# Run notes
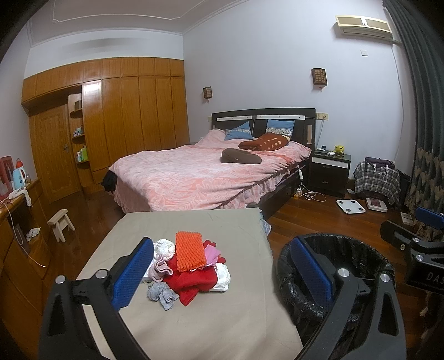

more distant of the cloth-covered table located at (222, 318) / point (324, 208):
point (324, 208)
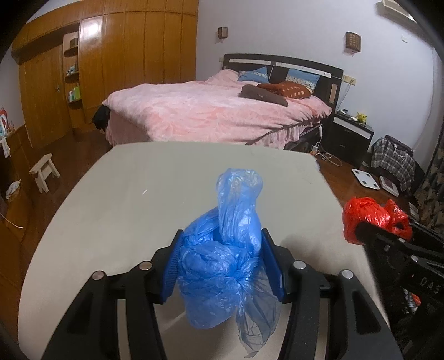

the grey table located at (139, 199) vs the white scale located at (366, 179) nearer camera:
the grey table
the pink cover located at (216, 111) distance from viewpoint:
66 cm
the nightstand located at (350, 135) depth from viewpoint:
135 cm
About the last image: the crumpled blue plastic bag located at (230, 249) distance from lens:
10 cm
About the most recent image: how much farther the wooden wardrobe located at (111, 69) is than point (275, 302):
168 cm
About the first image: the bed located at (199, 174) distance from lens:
106 cm
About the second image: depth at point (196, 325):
8 cm
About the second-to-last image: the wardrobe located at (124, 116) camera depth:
261 cm
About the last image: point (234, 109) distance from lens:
71 cm
